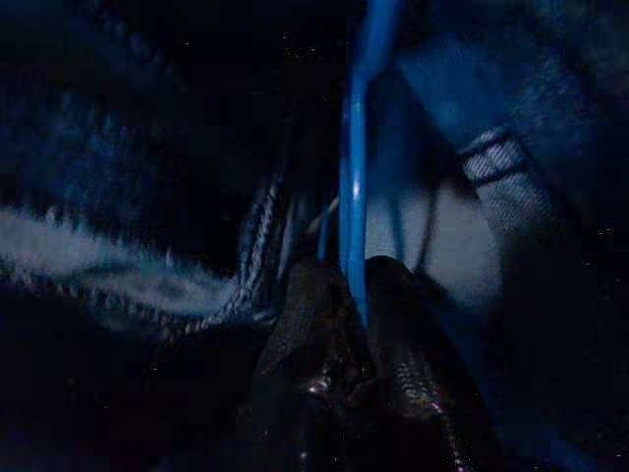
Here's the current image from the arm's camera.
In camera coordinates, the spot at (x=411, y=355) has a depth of 64 millimeters.
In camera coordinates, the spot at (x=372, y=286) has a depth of 80 millimeters.
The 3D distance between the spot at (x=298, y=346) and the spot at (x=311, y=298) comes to 11 millimeters.
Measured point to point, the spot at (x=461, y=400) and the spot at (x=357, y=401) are 16 millimeters apart.
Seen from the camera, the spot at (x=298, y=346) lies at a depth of 66 millimeters.
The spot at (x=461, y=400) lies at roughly 61 millimeters from the camera.
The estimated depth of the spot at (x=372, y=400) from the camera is 62 millimeters.
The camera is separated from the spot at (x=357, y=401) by 61 millimeters.
